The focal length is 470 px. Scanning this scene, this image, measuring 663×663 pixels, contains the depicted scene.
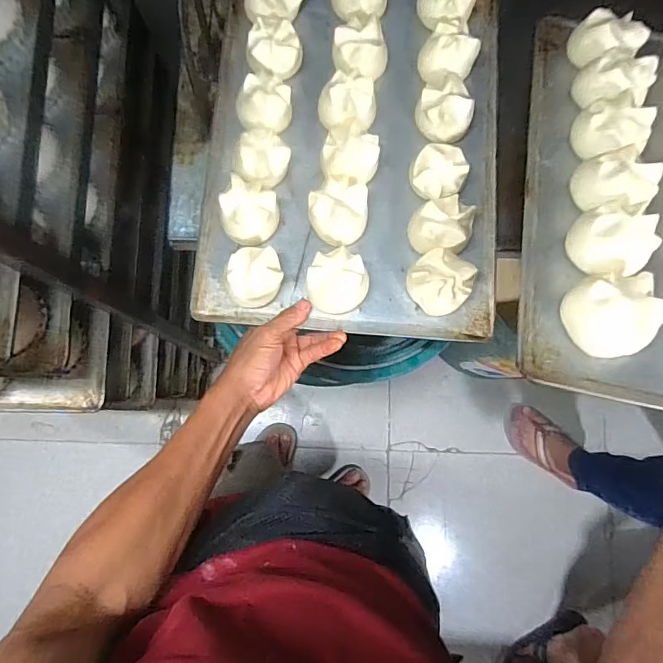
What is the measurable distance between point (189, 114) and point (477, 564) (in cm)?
126.0

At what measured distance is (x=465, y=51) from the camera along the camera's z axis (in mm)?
552

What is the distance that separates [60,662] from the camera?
25.2cm

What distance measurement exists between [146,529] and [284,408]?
95.4 cm

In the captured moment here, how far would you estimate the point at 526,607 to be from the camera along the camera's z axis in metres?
1.24

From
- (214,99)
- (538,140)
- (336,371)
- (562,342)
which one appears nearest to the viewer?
(562,342)

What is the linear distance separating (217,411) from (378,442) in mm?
918

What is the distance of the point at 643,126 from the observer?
0.45m

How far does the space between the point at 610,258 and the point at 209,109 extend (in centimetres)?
45.4

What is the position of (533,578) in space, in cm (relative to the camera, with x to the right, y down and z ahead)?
(53.1, 65.2, 124.9)

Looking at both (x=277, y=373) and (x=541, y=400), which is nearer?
(x=277, y=373)

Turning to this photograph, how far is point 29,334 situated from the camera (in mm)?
533

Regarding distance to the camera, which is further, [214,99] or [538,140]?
[214,99]

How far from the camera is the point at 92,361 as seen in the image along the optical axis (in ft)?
2.15

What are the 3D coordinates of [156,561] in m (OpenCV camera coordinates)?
(-0.141, 0.185, 0.370)

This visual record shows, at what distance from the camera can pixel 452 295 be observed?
0.49 m

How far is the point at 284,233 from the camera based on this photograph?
529mm

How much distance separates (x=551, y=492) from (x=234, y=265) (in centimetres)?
114.3

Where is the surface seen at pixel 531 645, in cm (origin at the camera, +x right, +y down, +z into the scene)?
(51.0, 80.5, 120.5)

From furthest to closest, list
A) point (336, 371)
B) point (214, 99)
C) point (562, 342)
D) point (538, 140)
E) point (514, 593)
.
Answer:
1. point (514, 593)
2. point (336, 371)
3. point (214, 99)
4. point (538, 140)
5. point (562, 342)

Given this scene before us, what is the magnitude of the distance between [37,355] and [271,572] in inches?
15.57

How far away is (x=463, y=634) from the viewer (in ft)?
4.05

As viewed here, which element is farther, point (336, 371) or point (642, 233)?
point (336, 371)
